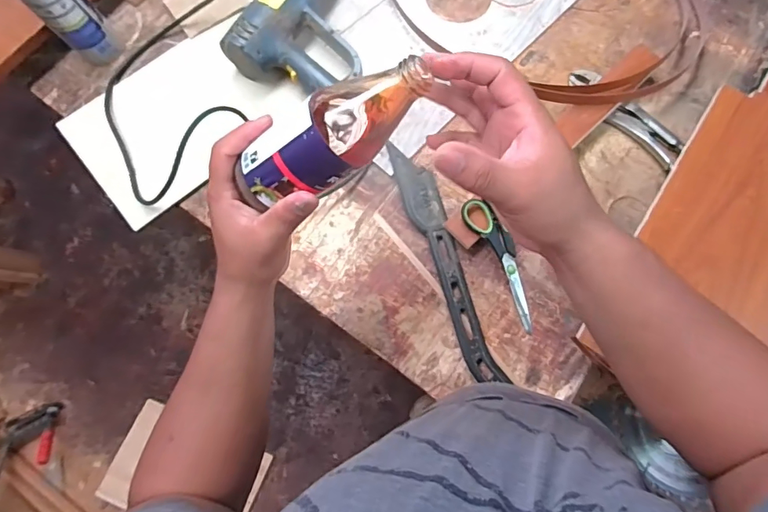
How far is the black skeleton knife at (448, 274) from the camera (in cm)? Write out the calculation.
Edges: (398, 149), (486, 383)
Real size parallel to the image plane ≈ 34.2 cm
Size in the image = √((486 - 398)² + (383 - 149)²) = 250 px
Focal length ≈ 460 px
Distance = focal length × real size / size in the image = 460 × 34.2 / 250 = 62.9 cm
